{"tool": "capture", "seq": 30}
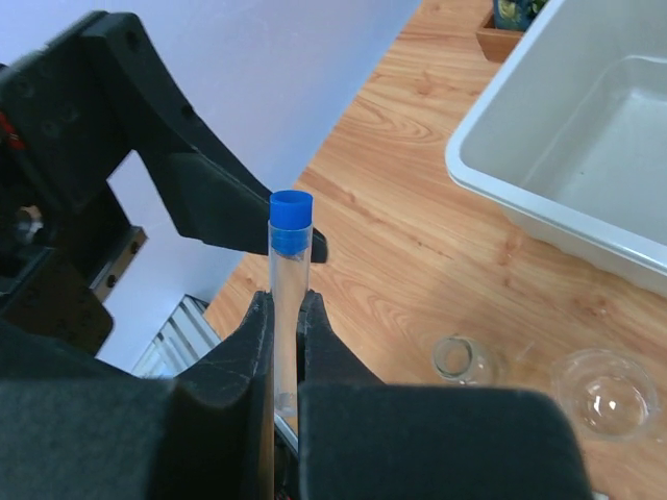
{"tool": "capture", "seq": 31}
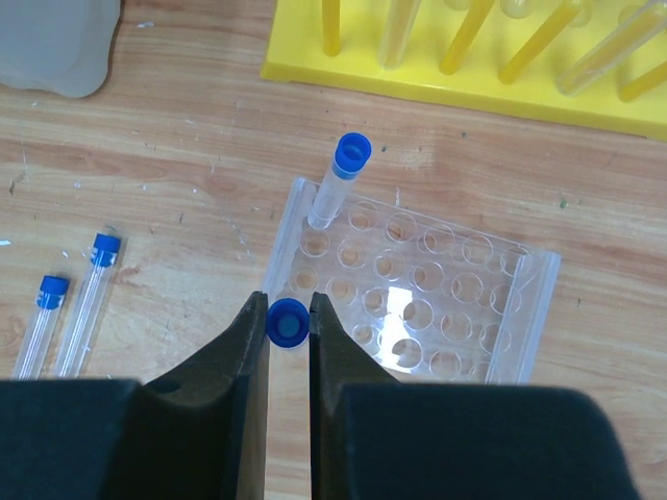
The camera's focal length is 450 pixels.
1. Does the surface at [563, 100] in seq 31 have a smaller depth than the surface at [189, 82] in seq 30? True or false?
True
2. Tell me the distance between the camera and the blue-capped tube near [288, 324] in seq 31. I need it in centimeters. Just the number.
12.0
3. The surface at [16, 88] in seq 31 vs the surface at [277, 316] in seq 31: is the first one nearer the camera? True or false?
False
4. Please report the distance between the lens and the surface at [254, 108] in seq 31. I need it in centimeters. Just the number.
25.5
